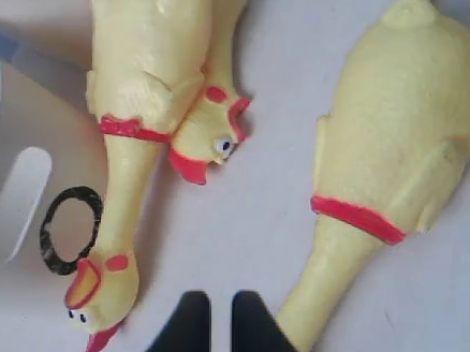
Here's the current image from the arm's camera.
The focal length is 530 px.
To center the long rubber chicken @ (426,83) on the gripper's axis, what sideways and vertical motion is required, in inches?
4.0 inches to the right, 1.1 inches up
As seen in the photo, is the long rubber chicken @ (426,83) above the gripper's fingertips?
yes
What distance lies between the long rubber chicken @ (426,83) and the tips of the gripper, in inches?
7.7 inches
